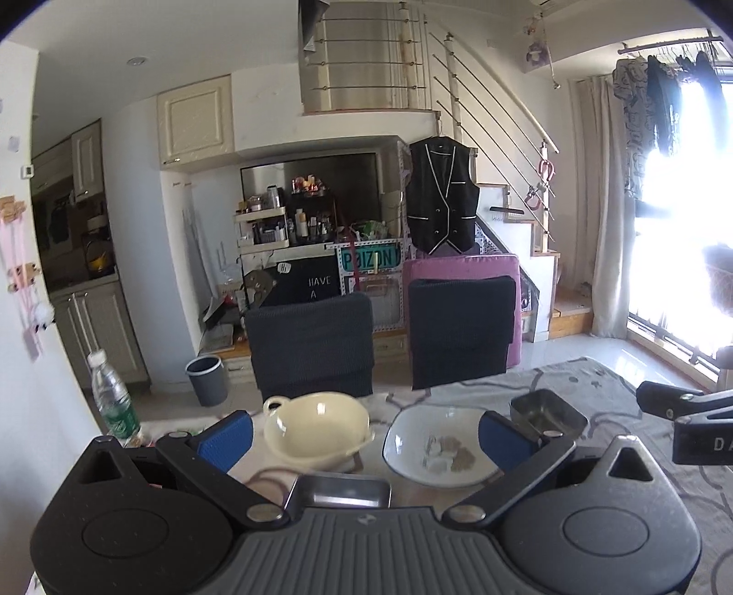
The distance from the camera to the table seen at (590, 380) comes out to 67 cm.
The distance from the camera to the spot at pixel (382, 115) comes out to 172 cm.
In camera coordinates, the spot at pixel (522, 541) has a depth of 5 cm.
When the spot at pixel (468, 328) and the spot at pixel (645, 204) are compared by camera distance, the farther is the spot at pixel (645, 204).
Between the spot at pixel (522, 541) and the table seen at (590, 380), the distance is 80 cm.
The scene depth at the spot at pixel (403, 166) is 189 cm.
